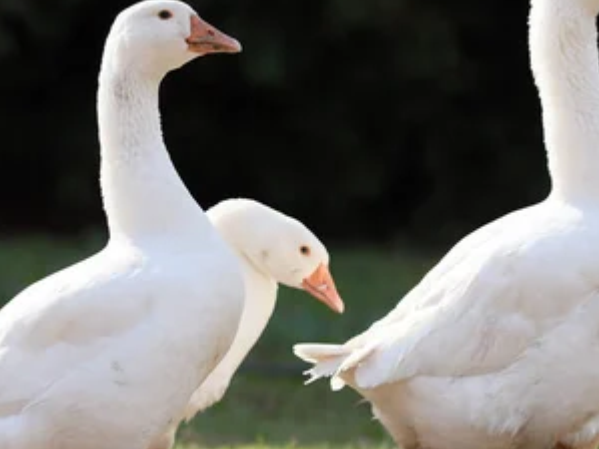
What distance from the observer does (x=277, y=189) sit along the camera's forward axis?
31.7m

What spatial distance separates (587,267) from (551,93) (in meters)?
1.08

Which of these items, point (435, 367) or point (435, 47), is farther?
point (435, 47)

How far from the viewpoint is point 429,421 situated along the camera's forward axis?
11.4 m

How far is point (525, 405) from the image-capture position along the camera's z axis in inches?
443

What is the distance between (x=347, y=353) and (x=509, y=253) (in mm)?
645

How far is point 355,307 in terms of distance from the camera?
24099 millimetres

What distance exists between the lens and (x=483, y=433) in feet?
37.0

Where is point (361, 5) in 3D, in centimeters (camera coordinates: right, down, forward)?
(51, -178, 2868)

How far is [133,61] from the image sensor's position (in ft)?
36.4

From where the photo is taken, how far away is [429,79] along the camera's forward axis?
30.3 m

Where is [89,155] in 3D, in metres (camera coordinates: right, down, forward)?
(-1.86, -0.61, 31.22)

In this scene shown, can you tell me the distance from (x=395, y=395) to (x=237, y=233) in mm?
1454

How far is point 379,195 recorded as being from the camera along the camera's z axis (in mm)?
33035

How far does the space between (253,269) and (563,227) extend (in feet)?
5.66

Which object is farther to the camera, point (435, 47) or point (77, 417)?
point (435, 47)

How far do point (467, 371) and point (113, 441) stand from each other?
1589 mm

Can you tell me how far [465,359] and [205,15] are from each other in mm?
17951

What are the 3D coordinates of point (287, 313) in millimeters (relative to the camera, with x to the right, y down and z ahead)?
(-83, 616, 24378)

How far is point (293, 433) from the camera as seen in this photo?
17.9m
